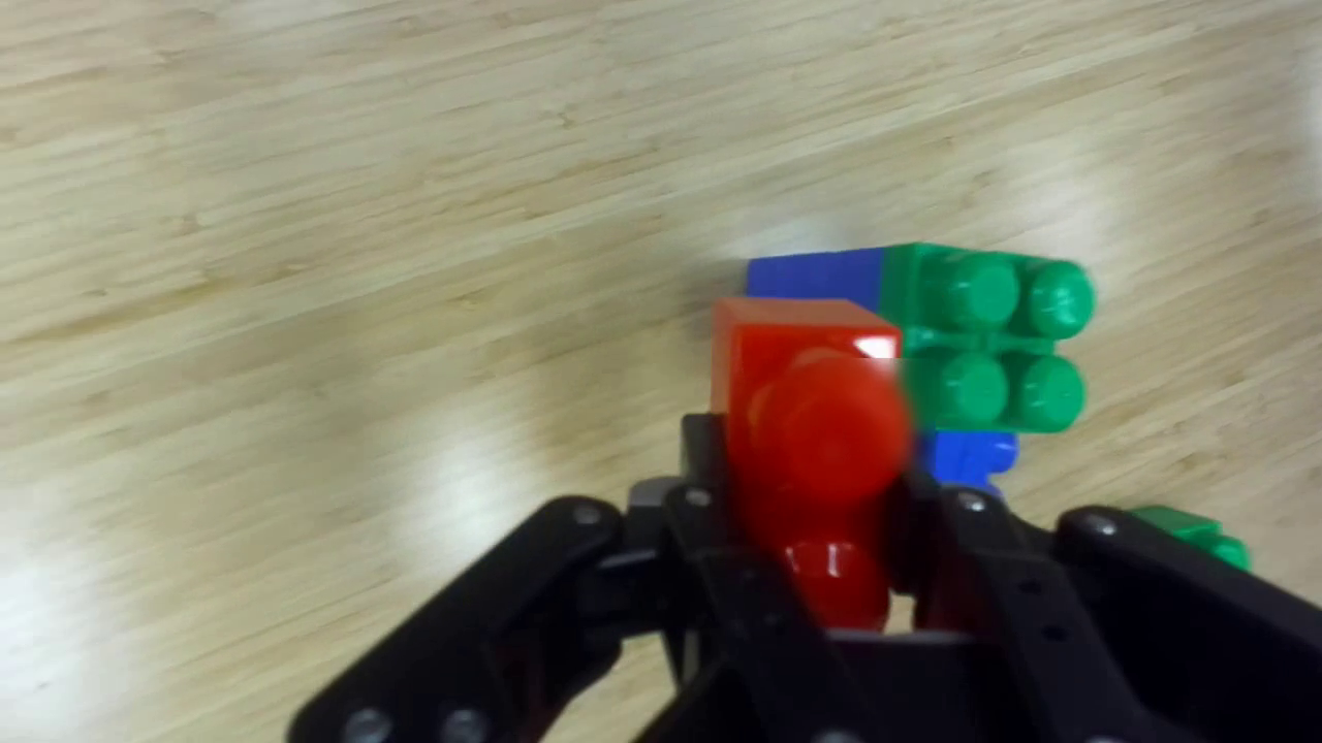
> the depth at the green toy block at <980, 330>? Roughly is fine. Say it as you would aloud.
twenty-five centimetres
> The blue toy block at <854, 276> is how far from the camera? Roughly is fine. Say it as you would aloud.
twenty-eight centimetres
